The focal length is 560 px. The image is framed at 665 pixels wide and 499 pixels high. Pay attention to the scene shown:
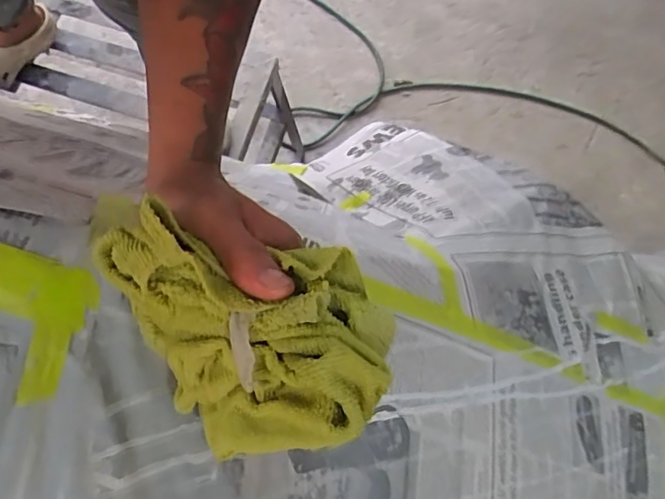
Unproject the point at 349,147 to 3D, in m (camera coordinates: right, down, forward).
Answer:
(0.023, -0.137, 0.757)

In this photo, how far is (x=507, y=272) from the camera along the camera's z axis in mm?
524

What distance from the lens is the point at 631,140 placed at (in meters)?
1.870

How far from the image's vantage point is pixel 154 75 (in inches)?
12.82

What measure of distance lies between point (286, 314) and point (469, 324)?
25.9cm

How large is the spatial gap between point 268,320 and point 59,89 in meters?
1.077

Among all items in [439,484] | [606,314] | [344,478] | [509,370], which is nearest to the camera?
[344,478]

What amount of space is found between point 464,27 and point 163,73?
1.637m

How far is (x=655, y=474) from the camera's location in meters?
0.562

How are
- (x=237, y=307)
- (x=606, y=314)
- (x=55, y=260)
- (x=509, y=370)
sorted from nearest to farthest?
(x=237, y=307) < (x=55, y=260) < (x=509, y=370) < (x=606, y=314)

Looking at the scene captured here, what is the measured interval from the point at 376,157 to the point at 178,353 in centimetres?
47.1

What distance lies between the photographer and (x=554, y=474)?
0.468 meters

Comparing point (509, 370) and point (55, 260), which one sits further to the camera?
point (509, 370)

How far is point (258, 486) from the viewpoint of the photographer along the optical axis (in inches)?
13.01

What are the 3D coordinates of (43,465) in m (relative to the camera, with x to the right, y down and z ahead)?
(-0.143, 0.107, 0.272)

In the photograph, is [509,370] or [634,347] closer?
[509,370]

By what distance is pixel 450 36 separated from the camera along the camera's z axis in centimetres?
176.4

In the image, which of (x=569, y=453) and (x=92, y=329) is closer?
(x=92, y=329)

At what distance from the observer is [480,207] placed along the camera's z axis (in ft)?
1.874

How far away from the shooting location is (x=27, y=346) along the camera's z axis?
28.3cm

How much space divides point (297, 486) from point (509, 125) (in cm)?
161.5

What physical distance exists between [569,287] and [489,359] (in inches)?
6.29

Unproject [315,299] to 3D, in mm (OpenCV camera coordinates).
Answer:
(-7, 21, 237)
